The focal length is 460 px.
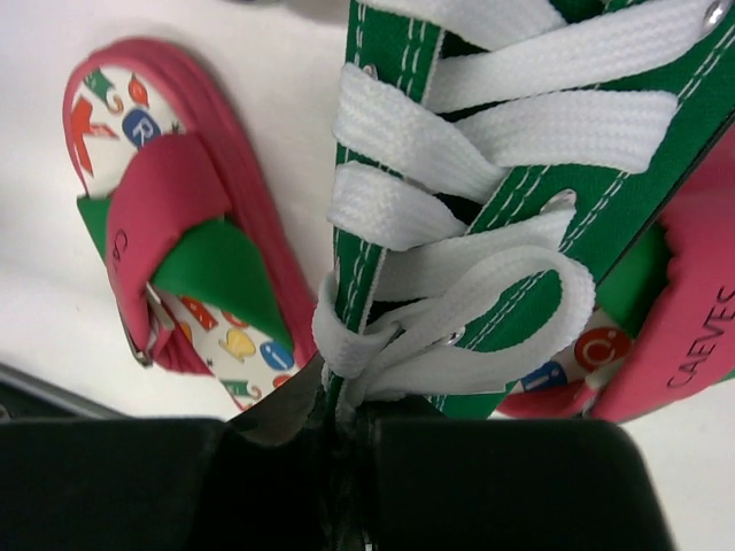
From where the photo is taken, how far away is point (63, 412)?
16.90 inches

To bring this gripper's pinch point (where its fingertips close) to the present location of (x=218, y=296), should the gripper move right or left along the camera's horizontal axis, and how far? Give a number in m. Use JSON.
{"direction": "left", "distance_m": 0.066}

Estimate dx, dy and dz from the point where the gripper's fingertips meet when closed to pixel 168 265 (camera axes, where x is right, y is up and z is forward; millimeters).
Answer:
(-87, 25, 59)

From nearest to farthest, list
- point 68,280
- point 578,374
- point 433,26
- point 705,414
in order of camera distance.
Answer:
point 433,26 < point 578,374 < point 705,414 < point 68,280

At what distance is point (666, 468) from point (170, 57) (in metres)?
0.369

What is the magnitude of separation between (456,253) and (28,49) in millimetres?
313

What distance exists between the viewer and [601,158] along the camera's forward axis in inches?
3.22

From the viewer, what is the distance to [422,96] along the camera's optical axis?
73 millimetres

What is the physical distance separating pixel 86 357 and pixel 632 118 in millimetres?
438

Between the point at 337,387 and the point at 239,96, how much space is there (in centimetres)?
20.7

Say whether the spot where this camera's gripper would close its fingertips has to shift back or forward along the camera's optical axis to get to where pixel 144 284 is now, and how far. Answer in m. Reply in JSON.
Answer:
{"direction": "forward", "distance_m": 0.063}

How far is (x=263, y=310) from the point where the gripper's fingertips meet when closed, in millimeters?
101

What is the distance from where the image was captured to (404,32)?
0.235 feet

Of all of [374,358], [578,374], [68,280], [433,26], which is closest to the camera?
[433,26]

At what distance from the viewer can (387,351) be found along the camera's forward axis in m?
0.091

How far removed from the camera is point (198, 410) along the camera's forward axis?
1.251 feet

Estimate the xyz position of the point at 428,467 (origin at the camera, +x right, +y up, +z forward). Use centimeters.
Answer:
(0.4, -1.3, 3.2)

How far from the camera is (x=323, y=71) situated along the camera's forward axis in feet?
0.746

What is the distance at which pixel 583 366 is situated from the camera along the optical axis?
8.83 inches

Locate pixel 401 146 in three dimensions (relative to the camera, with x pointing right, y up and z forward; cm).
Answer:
(0.5, 2.2, 7.6)

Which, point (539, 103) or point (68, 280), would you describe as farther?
point (68, 280)

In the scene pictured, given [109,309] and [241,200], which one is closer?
[241,200]

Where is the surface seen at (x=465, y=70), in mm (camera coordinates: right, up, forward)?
(17, 36, 79)

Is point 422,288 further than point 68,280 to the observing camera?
No

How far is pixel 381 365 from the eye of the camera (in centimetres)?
9.1

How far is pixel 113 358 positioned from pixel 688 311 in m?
0.401

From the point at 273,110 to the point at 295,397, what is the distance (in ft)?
0.645
